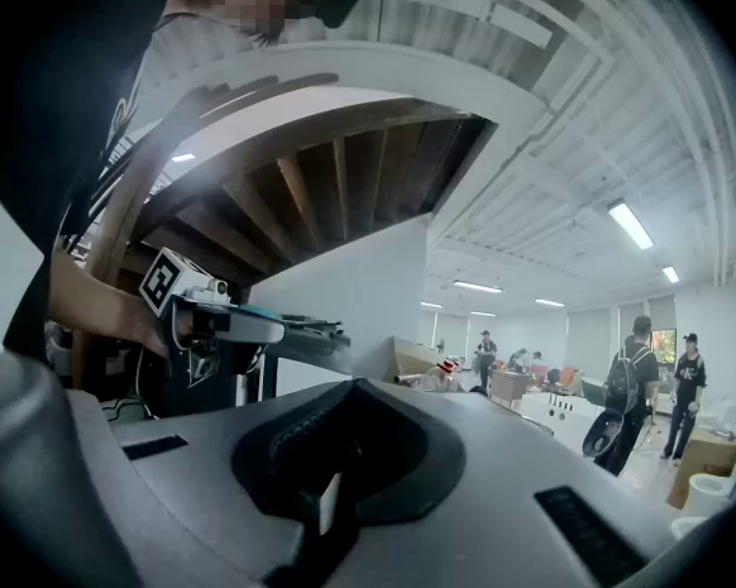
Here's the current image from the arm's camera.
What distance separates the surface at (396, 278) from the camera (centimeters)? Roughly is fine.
195 cm
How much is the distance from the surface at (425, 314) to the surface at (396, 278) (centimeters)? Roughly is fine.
395 cm
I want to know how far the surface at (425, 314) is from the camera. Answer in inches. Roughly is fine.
219 in
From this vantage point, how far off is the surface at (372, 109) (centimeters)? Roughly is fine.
67 cm
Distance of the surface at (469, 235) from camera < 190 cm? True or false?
false
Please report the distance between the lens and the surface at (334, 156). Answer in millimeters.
825 mm
